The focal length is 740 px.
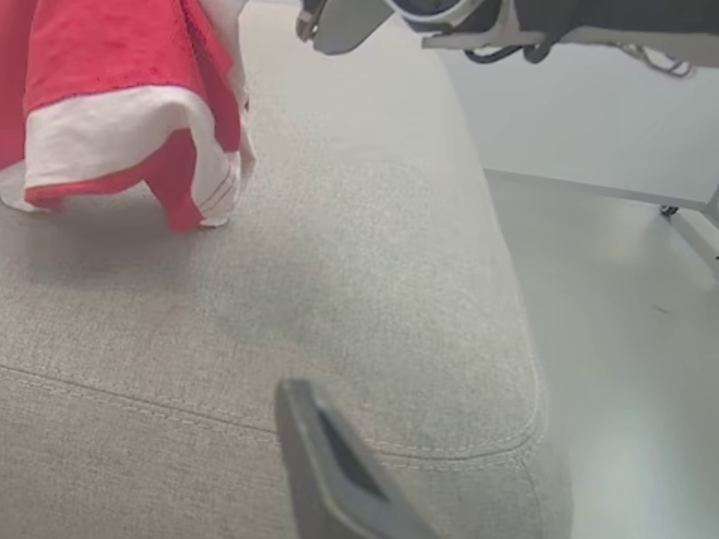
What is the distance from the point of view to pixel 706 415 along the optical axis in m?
1.13

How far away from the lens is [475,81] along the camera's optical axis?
1.74m

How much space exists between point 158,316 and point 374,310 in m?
0.11

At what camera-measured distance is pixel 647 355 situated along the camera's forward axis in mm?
1260

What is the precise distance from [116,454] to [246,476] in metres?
0.06

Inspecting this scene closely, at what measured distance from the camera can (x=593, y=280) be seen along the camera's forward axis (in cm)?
147.1

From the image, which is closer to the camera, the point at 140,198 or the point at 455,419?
the point at 455,419

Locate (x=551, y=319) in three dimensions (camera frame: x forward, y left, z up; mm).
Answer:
(1285, -293, -83)

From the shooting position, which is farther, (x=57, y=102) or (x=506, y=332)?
(x=506, y=332)

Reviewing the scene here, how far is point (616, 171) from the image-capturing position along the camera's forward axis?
1804 millimetres

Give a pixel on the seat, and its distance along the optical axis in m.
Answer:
[111, 377], 0.330 m

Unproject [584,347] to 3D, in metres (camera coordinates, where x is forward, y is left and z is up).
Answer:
(1.234, -0.329, -0.122)

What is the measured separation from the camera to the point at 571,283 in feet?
4.72

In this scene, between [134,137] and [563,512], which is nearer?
[134,137]

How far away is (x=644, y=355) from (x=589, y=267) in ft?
0.96

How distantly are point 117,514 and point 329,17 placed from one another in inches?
9.21

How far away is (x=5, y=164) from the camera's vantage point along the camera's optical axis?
1.229ft

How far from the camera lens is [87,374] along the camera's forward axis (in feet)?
1.08
